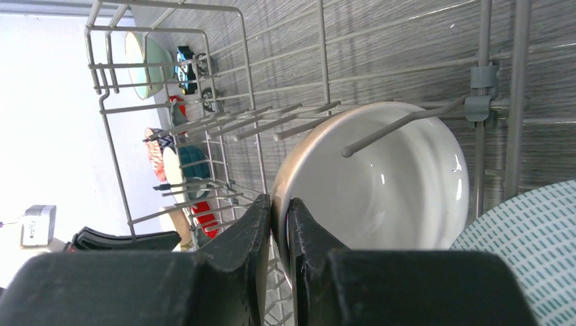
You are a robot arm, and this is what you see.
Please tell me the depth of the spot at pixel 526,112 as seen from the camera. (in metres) 0.162 m
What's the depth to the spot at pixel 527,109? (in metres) 0.161 m
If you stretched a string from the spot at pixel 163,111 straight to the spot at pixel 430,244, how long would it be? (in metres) 0.638 m
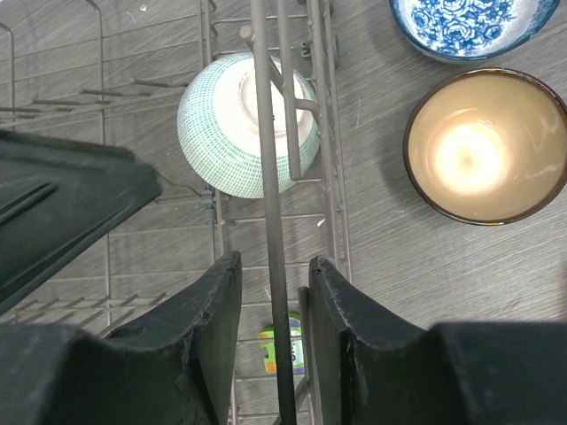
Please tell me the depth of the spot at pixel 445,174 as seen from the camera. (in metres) 0.315 m
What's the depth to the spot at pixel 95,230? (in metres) 0.134 m
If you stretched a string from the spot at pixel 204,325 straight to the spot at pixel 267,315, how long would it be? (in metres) 0.284 m
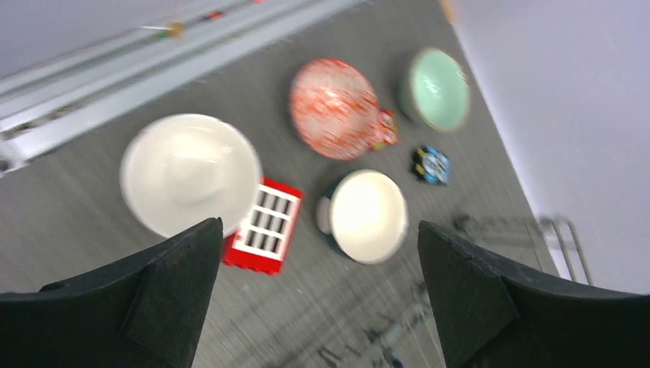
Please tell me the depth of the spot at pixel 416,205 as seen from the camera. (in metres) 0.514 m
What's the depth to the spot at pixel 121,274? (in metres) 0.083 m
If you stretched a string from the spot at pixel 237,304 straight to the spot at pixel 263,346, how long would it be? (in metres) 0.060 m
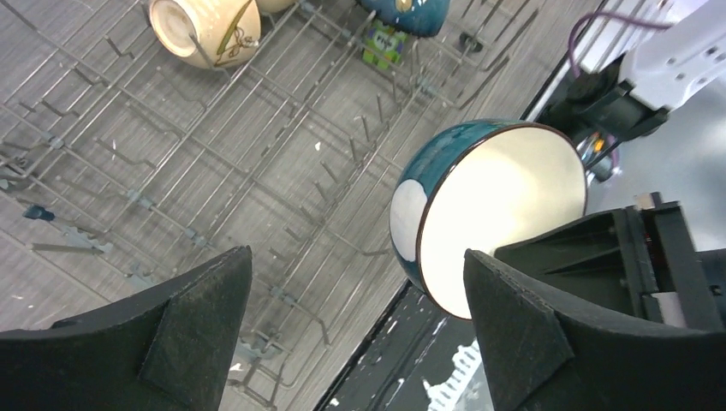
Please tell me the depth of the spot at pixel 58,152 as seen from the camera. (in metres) 0.425 m
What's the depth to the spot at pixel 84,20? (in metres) 0.452 m
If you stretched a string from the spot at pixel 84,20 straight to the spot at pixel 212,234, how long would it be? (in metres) 0.310 m
